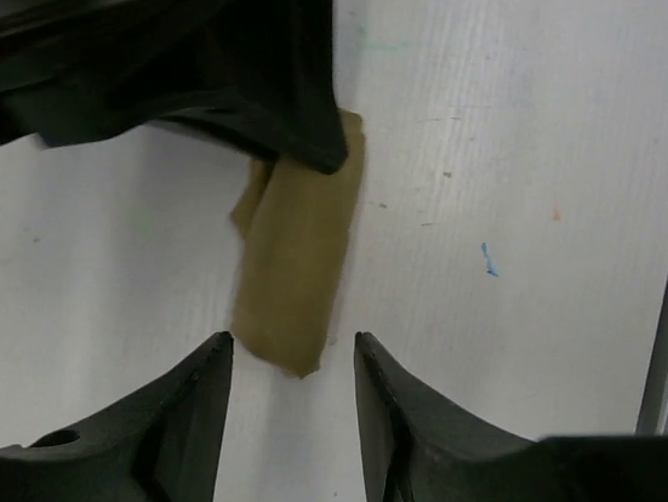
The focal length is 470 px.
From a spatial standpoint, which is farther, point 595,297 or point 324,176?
point 595,297

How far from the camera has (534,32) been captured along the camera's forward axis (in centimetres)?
21.2

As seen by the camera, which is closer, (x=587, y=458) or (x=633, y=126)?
(x=587, y=458)

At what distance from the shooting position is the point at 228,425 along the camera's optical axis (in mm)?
218

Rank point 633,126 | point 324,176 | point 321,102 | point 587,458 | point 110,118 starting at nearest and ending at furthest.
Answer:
point 587,458 < point 110,118 < point 321,102 < point 324,176 < point 633,126

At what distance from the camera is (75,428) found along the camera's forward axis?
7.4 cm

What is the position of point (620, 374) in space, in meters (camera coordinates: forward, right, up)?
(0.219, 0.133, -0.057)

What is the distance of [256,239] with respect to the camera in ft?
0.595

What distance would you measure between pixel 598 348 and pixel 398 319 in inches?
3.69

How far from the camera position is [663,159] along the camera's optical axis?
21.5cm

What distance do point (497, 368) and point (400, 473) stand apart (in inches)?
6.37

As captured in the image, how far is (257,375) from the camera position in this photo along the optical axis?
0.217 metres

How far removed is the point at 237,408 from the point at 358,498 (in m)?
0.072

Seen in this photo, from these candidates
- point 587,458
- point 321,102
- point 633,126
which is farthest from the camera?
point 633,126

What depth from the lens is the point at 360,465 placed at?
22.0cm

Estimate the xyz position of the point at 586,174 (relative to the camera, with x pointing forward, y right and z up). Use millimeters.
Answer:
(215, 113, 35)

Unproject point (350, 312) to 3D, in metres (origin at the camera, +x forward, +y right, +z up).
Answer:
(0.216, 0.008, -0.028)

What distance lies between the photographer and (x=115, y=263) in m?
0.214

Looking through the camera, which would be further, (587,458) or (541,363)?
(541,363)

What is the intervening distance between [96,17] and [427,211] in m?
0.164

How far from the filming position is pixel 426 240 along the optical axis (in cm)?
21.5

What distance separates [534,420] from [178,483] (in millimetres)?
187

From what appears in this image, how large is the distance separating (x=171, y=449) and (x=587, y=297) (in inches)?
7.88
